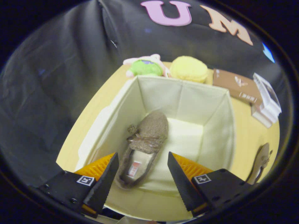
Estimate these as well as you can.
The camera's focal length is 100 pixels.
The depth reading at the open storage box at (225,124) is fourteen centimetres.
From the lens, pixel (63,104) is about fifty-two centimetres away.
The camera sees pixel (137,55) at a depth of seventy centimetres.
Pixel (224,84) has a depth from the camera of thirty-four centimetres.
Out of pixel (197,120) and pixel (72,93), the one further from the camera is pixel (72,93).
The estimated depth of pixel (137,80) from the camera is twenty-two centimetres.
